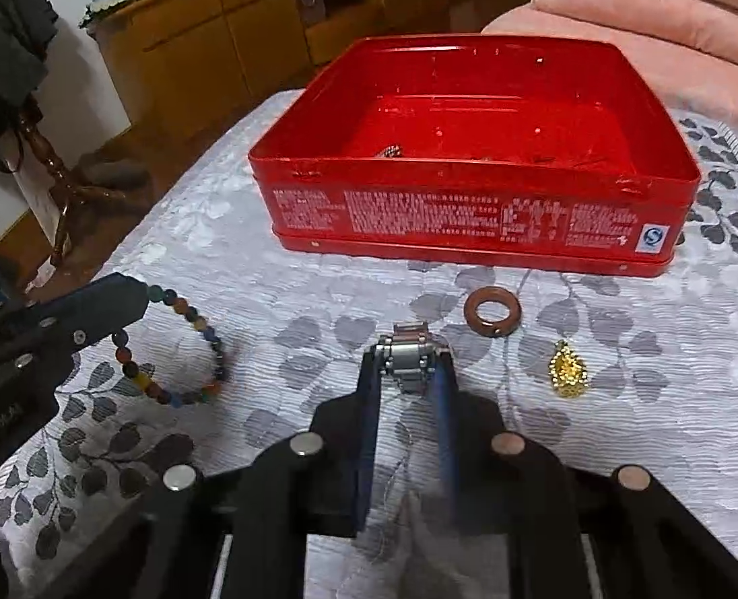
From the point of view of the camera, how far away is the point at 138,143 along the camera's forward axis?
162.2 cm

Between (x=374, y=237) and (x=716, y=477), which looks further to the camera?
(x=374, y=237)

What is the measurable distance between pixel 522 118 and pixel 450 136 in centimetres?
7.3

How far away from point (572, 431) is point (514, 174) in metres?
0.118

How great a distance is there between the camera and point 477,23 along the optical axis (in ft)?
6.656

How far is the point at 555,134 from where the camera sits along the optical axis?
303mm

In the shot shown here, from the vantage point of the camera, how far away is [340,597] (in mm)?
133

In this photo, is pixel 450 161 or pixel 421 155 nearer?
pixel 450 161

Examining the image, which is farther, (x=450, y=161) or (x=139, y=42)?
(x=139, y=42)

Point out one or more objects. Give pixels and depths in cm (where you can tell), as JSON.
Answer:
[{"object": "red tin box", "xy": [473, 222], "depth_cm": 20.3}, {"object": "small gold charm", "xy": [569, 370], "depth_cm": 17.5}, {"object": "watch", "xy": [408, 363], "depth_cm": 11.7}, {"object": "flowery bed cover", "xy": [708, 363], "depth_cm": 15.6}, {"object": "brown ring", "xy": [492, 312]}]

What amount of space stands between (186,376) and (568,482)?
0.673 ft

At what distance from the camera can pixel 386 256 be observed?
9.53 inches

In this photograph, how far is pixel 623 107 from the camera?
0.891 feet

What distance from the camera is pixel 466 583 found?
0.423 feet

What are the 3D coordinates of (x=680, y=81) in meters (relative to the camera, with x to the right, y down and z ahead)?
(0.527, -0.366, 0.482)

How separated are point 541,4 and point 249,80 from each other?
1242 millimetres

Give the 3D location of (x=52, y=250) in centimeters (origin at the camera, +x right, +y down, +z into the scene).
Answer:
(-120.5, -15.1, 121.7)

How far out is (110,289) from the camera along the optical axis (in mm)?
141
